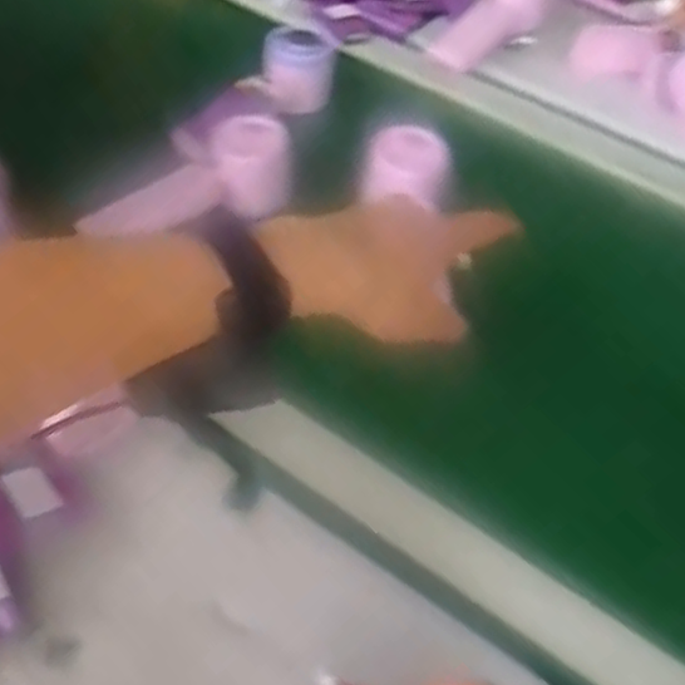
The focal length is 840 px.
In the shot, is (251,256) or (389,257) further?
(389,257)

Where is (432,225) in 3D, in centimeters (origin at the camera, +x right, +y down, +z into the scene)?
(4.4, -5.8, 44.0)

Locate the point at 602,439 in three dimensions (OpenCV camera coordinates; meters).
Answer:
(0.253, 0.097, 0.850)

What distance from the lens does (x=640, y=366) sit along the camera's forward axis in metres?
0.829

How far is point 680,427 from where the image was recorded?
811 mm

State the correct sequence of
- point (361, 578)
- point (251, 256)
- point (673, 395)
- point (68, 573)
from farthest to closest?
1. point (673, 395)
2. point (361, 578)
3. point (68, 573)
4. point (251, 256)

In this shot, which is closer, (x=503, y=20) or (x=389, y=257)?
(x=389, y=257)

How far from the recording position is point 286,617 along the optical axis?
1.330ft

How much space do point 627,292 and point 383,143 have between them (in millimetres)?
327

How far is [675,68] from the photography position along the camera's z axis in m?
0.785

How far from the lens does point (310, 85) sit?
0.729 meters

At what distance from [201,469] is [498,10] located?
0.594m

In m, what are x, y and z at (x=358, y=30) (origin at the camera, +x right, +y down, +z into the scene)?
(0.012, -0.299, 0.849)

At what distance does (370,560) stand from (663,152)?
1.723ft

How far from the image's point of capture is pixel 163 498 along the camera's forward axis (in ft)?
1.420

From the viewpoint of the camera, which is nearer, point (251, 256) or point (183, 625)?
point (251, 256)

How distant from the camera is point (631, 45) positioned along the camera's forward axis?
2.755 ft

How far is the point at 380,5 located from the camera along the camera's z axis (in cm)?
87.9

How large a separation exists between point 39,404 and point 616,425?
2.132 feet

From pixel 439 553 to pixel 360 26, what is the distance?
0.571 metres

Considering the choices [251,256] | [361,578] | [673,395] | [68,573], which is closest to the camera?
[251,256]

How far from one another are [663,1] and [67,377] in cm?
74.5

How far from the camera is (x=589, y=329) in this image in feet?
2.778
